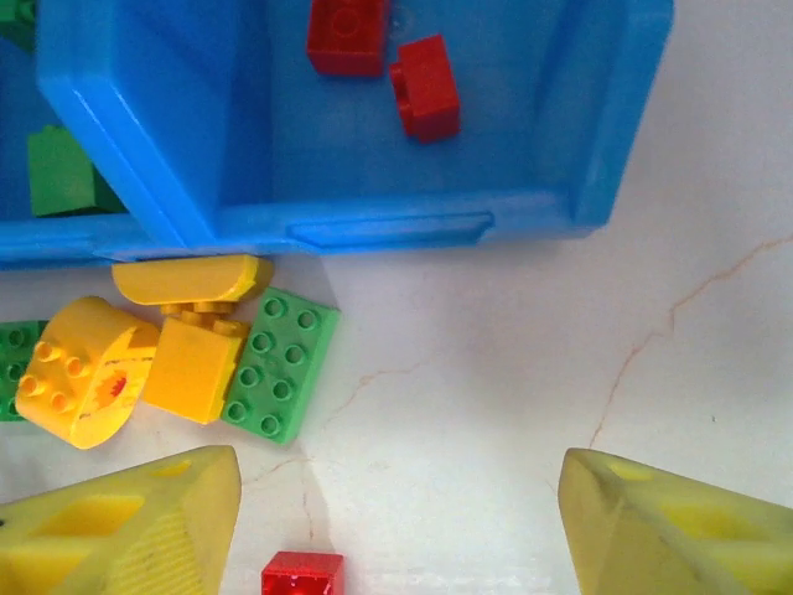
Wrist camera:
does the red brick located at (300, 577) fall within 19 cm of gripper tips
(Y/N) Y
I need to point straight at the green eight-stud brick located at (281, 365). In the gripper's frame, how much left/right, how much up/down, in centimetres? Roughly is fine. 5 cm to the left; 5 cm down
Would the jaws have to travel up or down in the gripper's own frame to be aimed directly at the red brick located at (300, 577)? down
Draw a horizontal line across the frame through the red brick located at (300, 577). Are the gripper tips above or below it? above
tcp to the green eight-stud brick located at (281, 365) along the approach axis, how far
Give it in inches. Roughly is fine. 4 in
